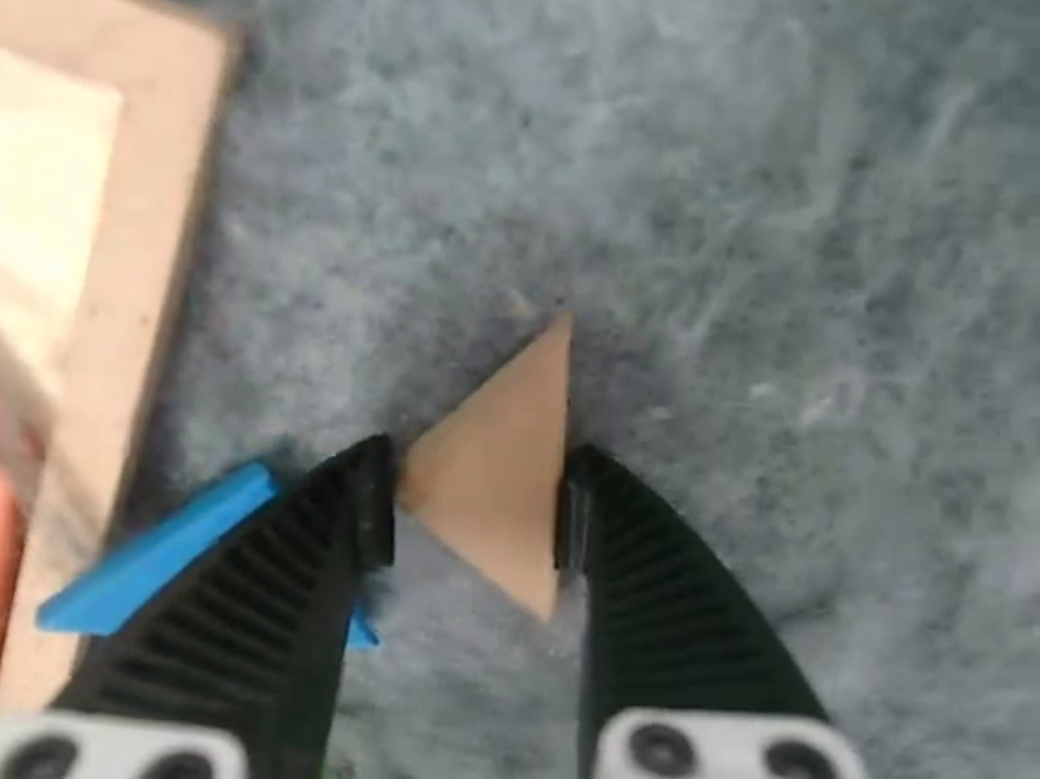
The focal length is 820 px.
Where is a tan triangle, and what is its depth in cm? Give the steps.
Position in the image: (483, 475)
Edges: (406, 457), (562, 466)
Apparent size = √((562 - 406)² + (466 - 457)²) = 156 px
Actual size ≈ 2.3 cm
Depth = focal length · actual size / apparent size = 820 · 2.3 / 156 = 12.1 cm
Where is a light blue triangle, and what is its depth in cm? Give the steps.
Position in the image: (116, 587)
Edges: (60, 631), (270, 477)
Apparent size = √((270 - 60)² + (631 - 477)²) = 260 px
Actual size ≈ 3.4 cm
Depth = focal length · actual size / apparent size = 820 · 3.4 / 260 = 10.7 cm
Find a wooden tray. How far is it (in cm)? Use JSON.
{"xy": [43, 96], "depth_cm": 10.1}
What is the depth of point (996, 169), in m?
0.108
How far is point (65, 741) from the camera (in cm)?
7.2
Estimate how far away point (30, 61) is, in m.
0.096
